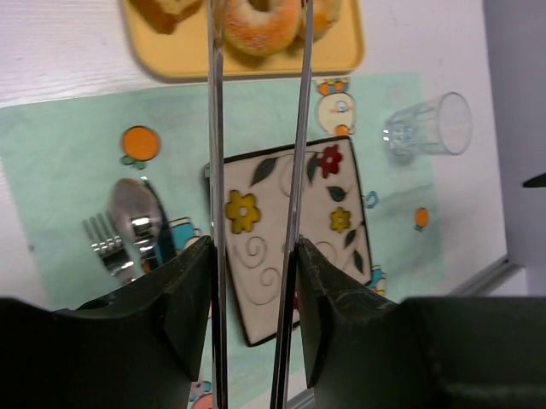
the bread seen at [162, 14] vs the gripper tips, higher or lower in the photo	Higher.
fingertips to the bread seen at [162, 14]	26.0 cm.
